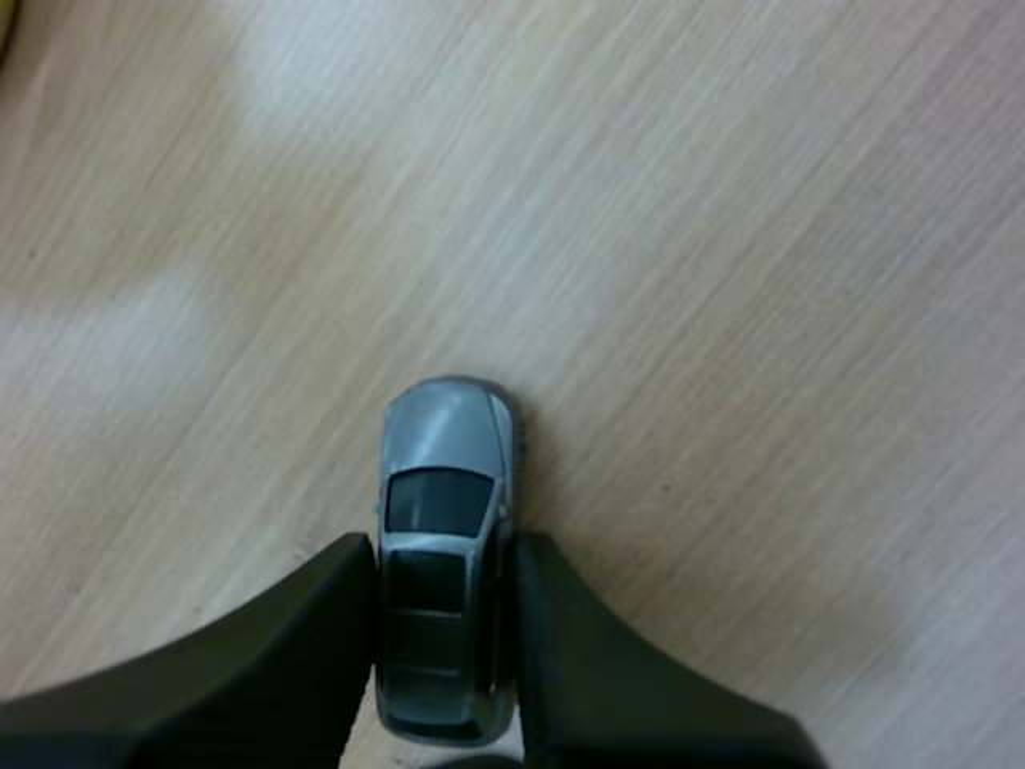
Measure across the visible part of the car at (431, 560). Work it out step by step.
Real size ≈ 2.2 cm
Opposite edges: (380, 558), (509, 563)
Apparent size = √((509 - 380)² + (563 - 558)²) = 129 px
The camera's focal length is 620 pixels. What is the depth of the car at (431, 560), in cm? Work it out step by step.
Distance = focal length · real size / apparent size = 620 · 2.2 / 129 = 10.6 cm
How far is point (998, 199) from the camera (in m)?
0.097
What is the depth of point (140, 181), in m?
0.143
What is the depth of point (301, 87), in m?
0.132
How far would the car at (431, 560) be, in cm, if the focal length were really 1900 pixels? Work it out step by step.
Distance = focal length · real size / apparent size = 1900 · 2.2 / 129 = 32.4 cm
